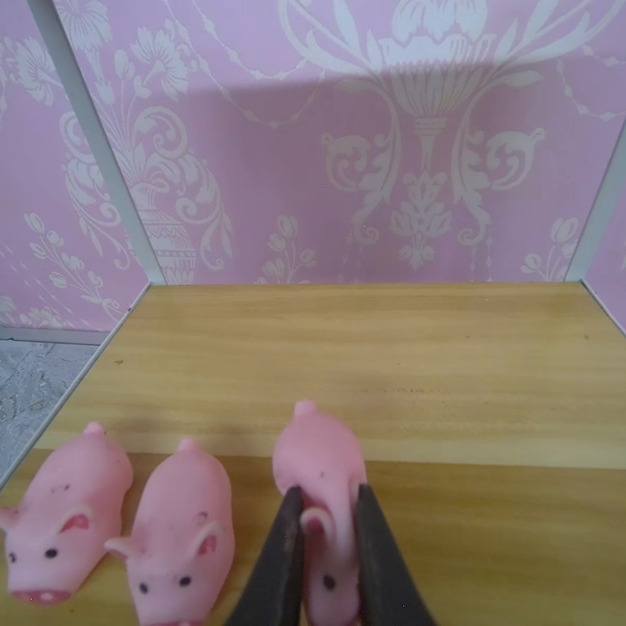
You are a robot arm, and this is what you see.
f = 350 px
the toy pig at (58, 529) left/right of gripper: left
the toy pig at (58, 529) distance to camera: 10.6cm
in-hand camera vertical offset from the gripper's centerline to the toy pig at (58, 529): down 1.6cm
